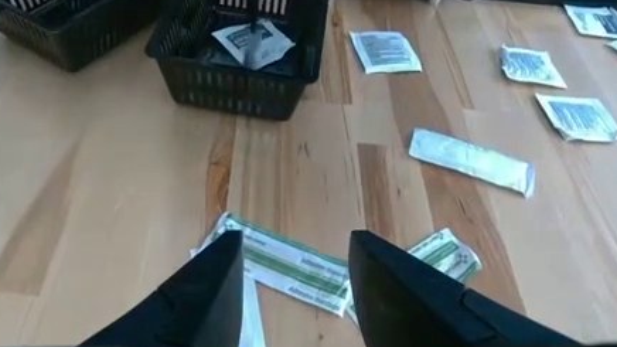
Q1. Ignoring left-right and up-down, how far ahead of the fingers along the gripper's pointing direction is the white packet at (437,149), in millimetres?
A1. 221 mm.

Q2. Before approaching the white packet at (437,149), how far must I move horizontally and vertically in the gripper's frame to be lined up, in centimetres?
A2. Right 11.8 cm, down 4.8 cm.

